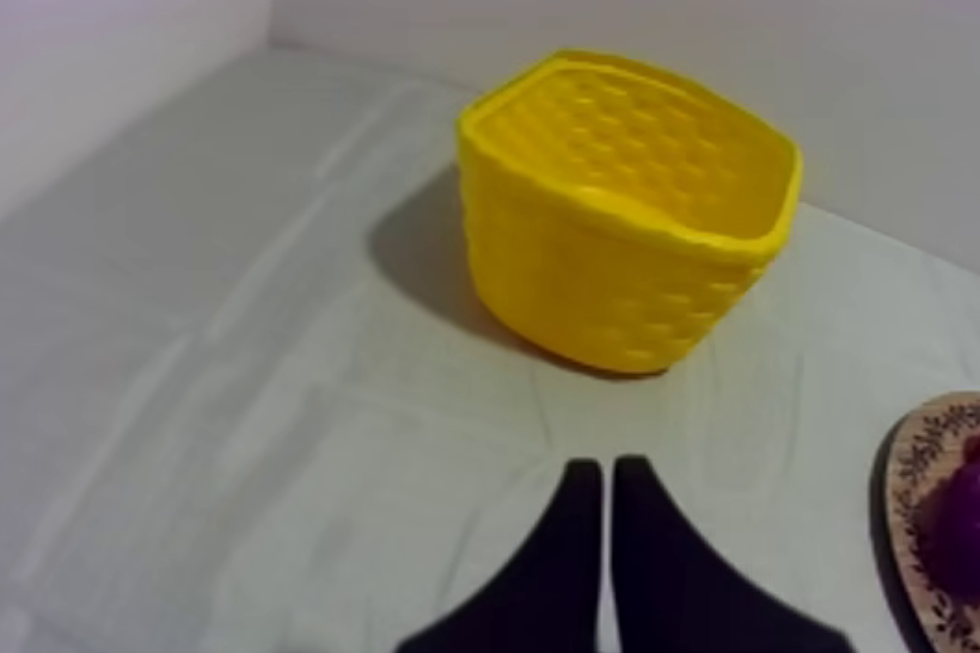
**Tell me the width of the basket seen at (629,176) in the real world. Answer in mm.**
roughly 178 mm

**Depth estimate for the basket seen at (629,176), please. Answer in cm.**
roughly 56.4 cm

